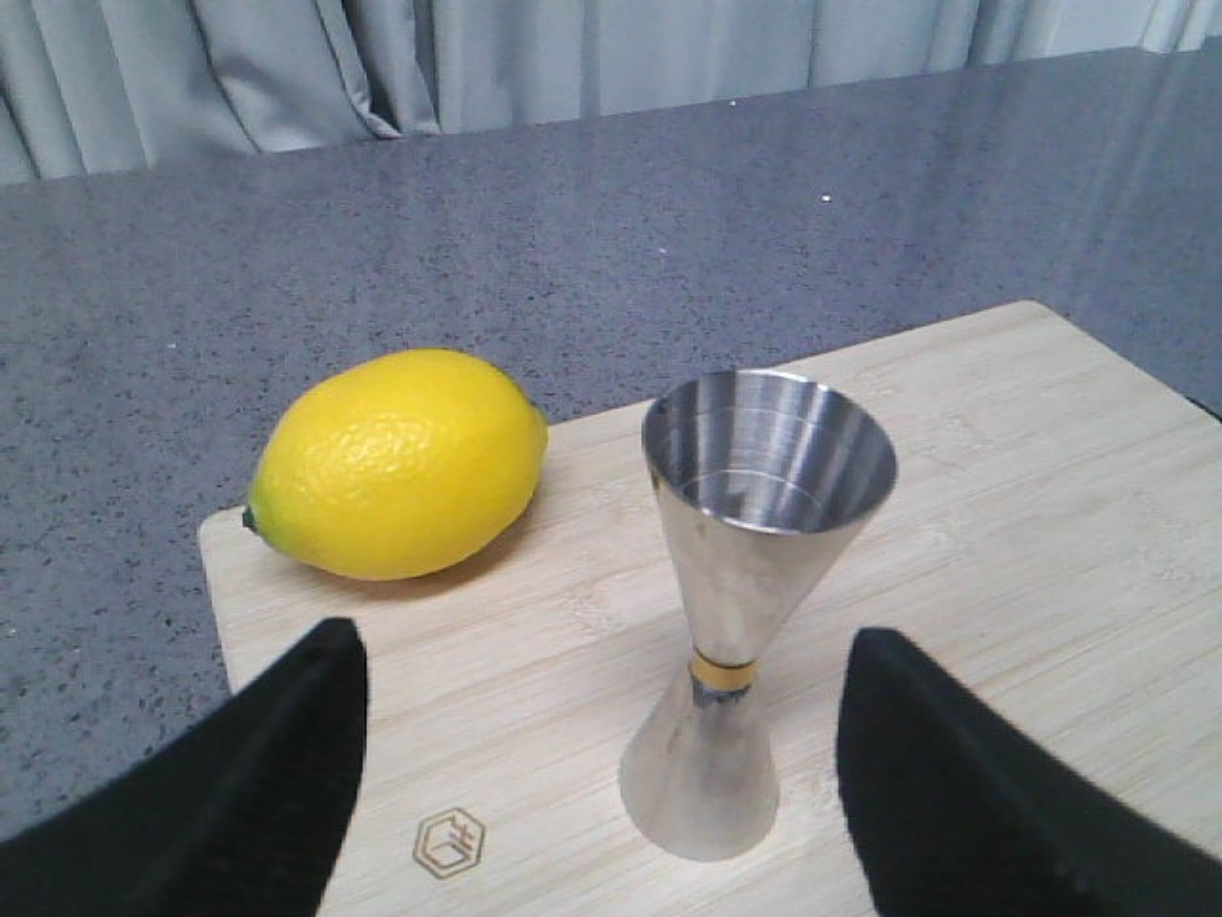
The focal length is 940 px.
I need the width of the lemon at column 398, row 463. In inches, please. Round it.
About 3 inches
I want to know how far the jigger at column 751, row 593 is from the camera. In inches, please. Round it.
About 7 inches
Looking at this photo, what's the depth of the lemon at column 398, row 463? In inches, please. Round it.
About 10 inches
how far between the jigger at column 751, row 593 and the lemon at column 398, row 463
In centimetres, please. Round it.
About 12 centimetres
